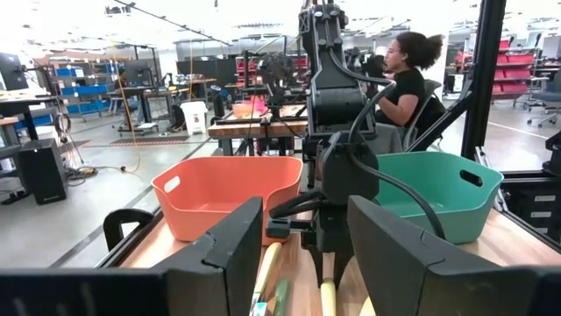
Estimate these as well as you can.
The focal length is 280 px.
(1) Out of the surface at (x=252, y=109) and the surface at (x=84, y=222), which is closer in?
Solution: surface at (x=252, y=109)
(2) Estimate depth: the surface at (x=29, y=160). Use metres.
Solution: 2.81
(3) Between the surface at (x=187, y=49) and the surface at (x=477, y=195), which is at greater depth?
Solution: surface at (x=187, y=49)
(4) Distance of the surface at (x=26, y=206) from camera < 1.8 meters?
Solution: No
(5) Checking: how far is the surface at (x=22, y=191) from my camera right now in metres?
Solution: 3.08
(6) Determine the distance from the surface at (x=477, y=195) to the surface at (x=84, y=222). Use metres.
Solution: 2.92
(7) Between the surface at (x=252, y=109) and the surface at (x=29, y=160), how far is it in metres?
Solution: 2.50
